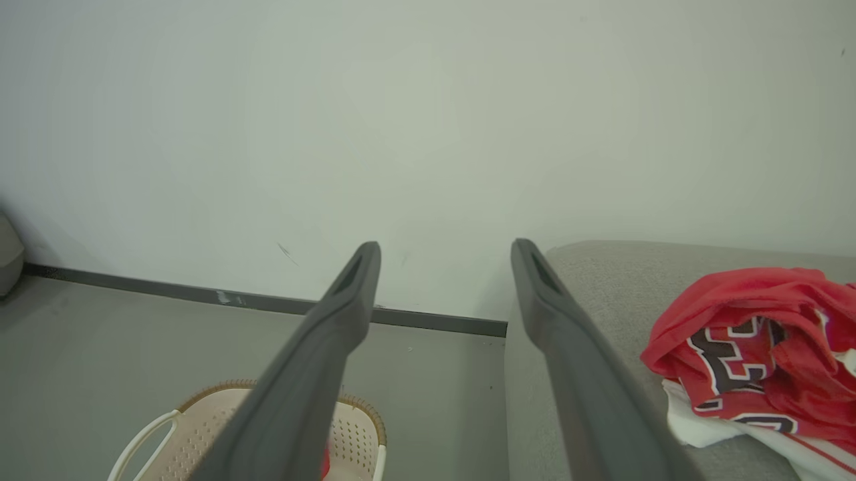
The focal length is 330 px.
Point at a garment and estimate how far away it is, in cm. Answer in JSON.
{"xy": [753, 341], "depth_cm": 19.6}
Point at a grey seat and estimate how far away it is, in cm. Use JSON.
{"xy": [625, 278], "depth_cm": 35.1}
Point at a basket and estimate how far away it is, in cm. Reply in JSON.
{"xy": [200, 416], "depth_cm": 44.0}
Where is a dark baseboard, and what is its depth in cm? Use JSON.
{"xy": [239, 299], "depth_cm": 77.6}
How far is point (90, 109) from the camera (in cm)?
57.2
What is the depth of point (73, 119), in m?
0.589
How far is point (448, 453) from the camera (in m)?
0.526
